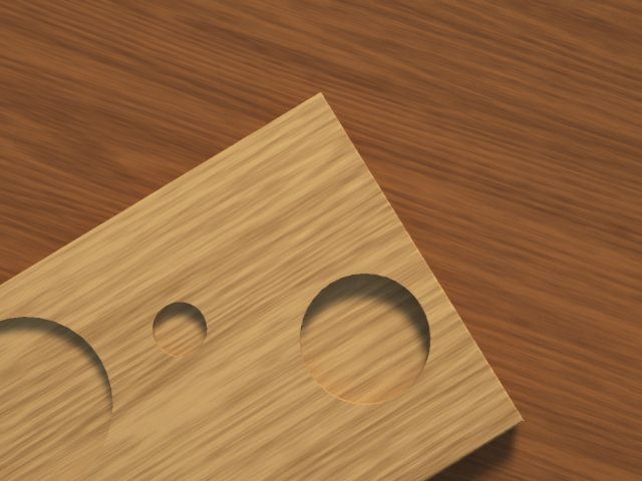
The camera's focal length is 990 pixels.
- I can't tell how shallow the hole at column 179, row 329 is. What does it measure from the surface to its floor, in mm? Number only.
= 3
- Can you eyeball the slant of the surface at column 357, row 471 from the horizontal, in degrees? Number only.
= 0
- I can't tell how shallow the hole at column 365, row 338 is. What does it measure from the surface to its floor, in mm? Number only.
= 5
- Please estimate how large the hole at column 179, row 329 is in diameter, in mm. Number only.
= 14
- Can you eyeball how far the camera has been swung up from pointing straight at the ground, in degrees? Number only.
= 5
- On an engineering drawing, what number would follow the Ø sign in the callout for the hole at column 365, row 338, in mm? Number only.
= 34
